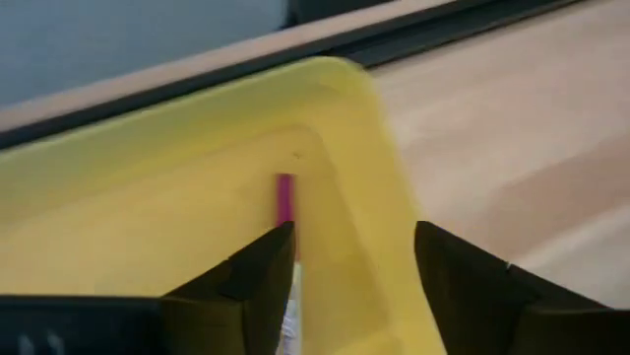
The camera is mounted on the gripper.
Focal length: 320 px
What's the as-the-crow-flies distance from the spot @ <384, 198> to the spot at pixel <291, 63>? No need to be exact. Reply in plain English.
4 inches

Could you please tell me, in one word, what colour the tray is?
Yellow

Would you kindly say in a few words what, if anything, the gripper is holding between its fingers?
Nothing; the fingers are apart

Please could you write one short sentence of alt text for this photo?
Black gripper fingers reach over a yellow tray containing a slim pink and white object.

